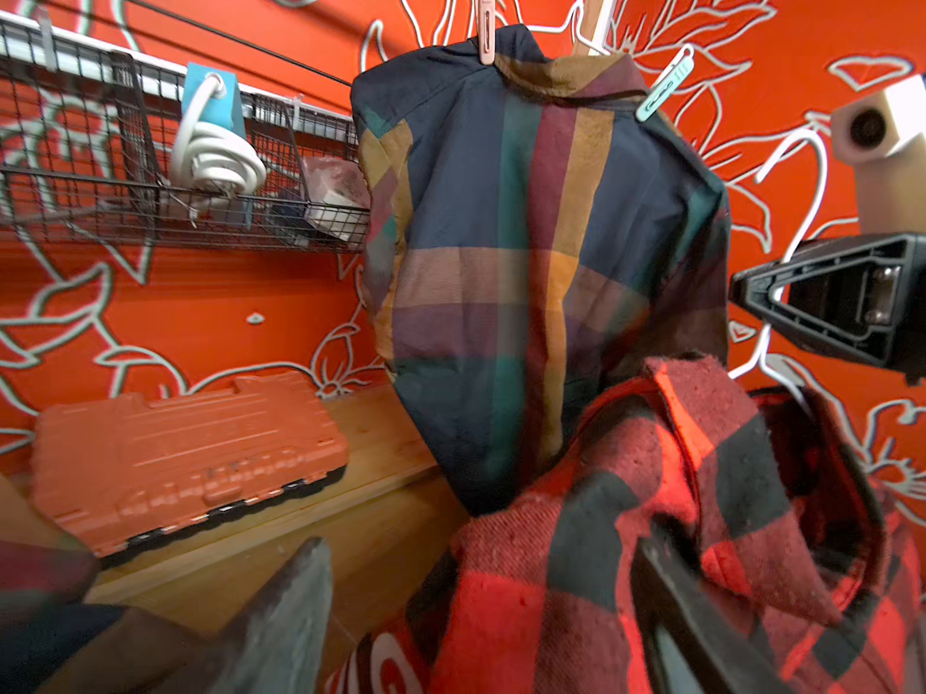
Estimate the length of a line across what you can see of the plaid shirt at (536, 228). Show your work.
True span: about 34.5 cm
Opposite edges: (374, 325), (683, 141)
Span in pixels = sqrt((683 - 374)^2 + (325 - 141)^2) = 360 px
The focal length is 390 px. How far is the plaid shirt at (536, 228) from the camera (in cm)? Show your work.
Depth = focal length * true span / span in pixels = 390 * 34.5 / 360 = 37.4 cm
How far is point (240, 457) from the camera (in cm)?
41.6
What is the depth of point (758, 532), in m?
0.160
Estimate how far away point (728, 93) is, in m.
0.646
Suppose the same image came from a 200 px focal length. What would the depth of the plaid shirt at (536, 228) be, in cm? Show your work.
Depth = focal length * true span / span in pixels = 200 * 34.5 / 360 = 19.2 cm
